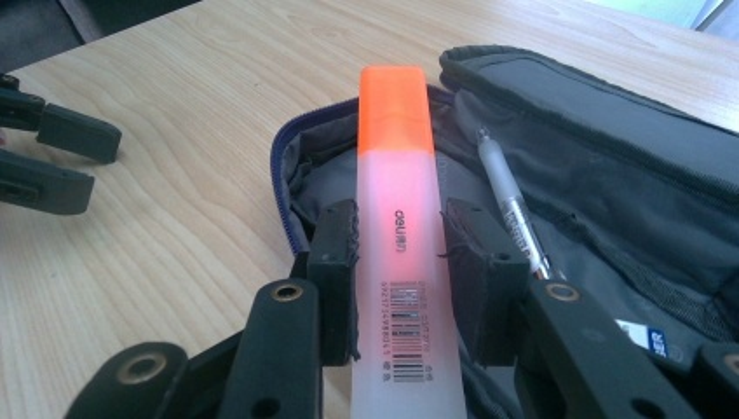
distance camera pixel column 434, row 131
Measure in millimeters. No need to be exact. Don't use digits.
two hundred thirty-one millimetres
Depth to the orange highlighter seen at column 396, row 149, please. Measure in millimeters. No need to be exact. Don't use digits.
one hundred fifteen millimetres
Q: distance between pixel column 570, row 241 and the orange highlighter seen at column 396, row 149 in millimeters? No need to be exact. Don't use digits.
one hundred thirteen millimetres
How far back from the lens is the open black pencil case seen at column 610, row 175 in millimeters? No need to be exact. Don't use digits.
one hundred seventy-six millimetres
